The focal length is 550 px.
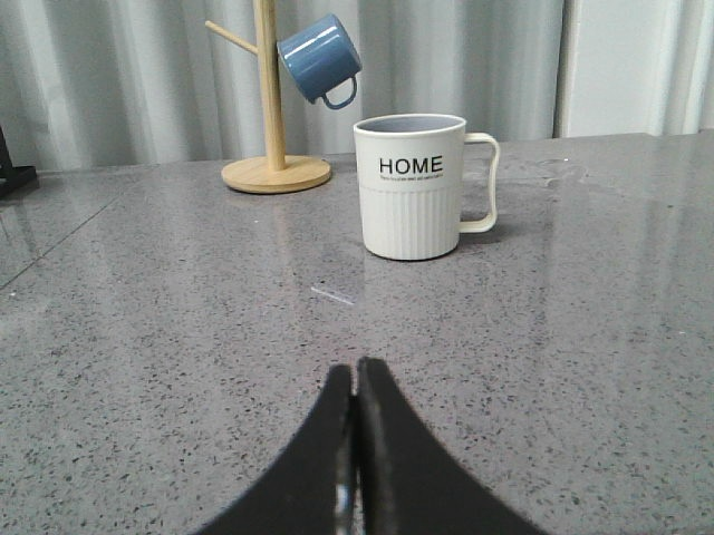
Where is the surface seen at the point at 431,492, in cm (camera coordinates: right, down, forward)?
(1.0, 2.9, 6.8)

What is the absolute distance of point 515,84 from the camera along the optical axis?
2.512 feet

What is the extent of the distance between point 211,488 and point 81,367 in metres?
0.129

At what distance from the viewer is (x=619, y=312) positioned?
32.9 cm

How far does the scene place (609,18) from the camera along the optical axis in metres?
0.718

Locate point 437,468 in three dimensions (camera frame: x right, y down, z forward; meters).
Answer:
(0.011, 0.029, 0.074)

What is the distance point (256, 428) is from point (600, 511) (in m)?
0.143

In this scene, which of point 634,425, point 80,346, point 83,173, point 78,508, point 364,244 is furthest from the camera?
point 83,173

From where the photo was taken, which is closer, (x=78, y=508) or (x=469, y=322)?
(x=78, y=508)

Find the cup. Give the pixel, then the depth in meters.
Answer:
[409,188], 0.387 meters

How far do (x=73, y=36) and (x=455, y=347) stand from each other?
2.190ft

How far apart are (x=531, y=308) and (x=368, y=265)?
124 millimetres

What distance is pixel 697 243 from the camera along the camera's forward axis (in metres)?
0.418

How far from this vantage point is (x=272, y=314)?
0.347 meters

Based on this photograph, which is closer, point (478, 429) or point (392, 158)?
point (478, 429)

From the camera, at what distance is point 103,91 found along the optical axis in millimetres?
748

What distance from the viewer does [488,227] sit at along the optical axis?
0.429 meters

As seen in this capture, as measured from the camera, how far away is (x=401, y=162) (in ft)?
1.246
